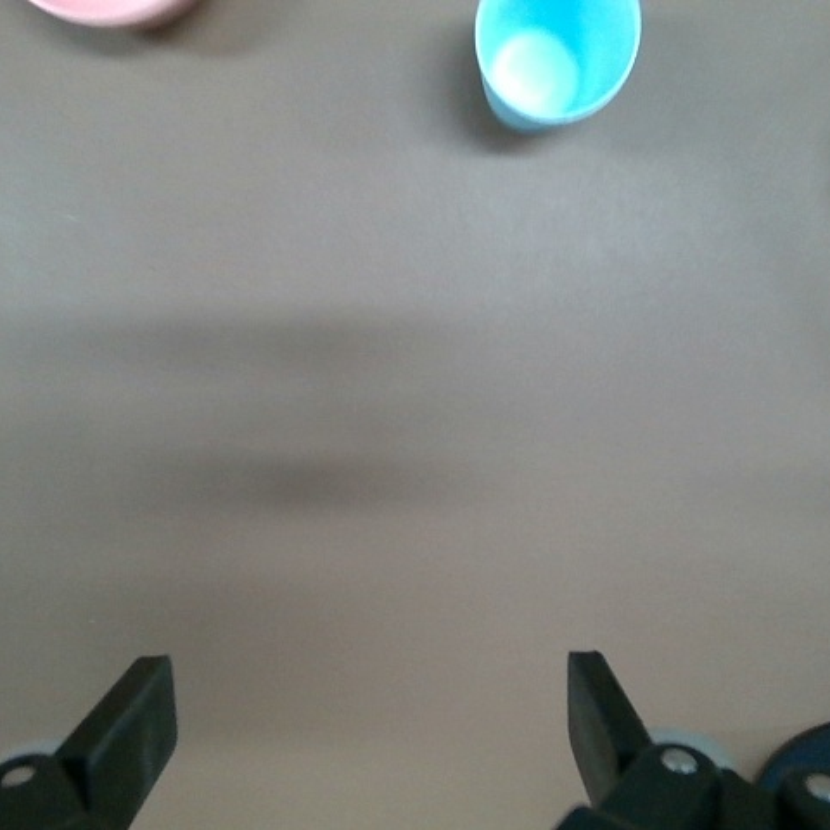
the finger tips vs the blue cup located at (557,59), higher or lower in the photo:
lower
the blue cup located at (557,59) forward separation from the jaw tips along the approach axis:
254 mm
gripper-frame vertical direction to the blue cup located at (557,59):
up
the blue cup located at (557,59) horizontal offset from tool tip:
95 mm right
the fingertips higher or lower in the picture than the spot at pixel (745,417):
lower
